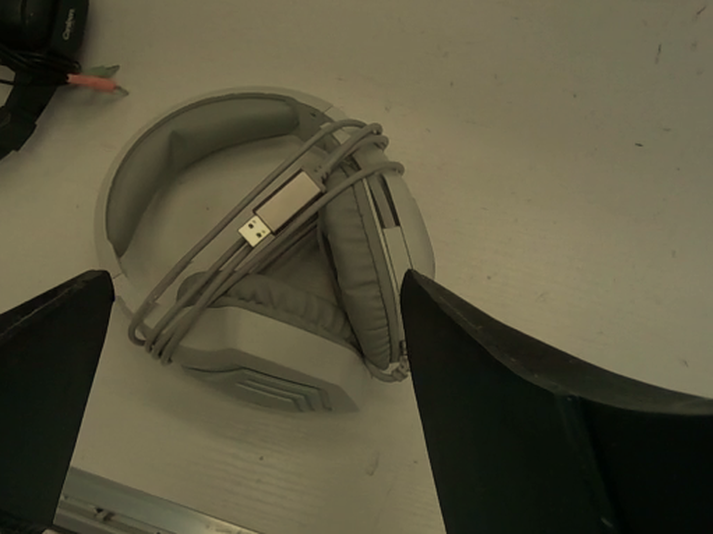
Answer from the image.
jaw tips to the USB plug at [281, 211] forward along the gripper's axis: 94 millimeters
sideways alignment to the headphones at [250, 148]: Left 14 millimeters
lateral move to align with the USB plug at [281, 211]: Right 7 millimeters
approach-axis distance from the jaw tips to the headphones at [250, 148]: 199 millimeters
